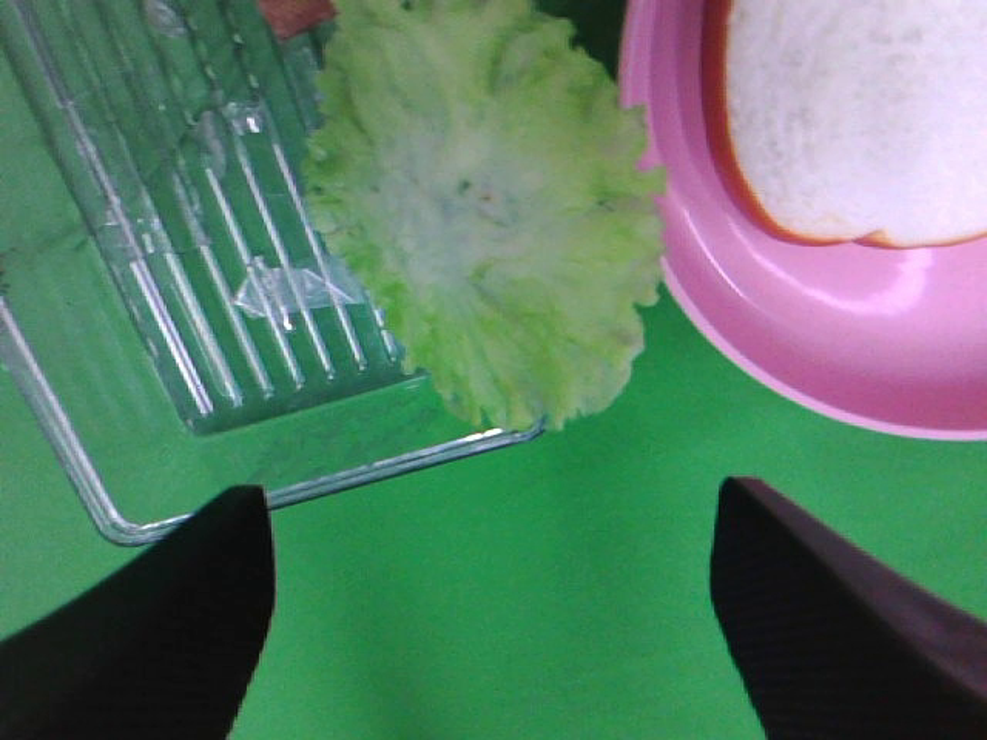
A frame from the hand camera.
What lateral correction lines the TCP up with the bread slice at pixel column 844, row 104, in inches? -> It comes to 4 inches to the right.
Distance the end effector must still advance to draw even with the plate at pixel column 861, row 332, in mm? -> Something like 114 millimeters.
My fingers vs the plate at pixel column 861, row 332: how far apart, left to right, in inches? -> Around 4 inches to the right.
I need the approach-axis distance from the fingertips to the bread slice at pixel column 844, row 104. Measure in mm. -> About 101 millimeters along the axis.
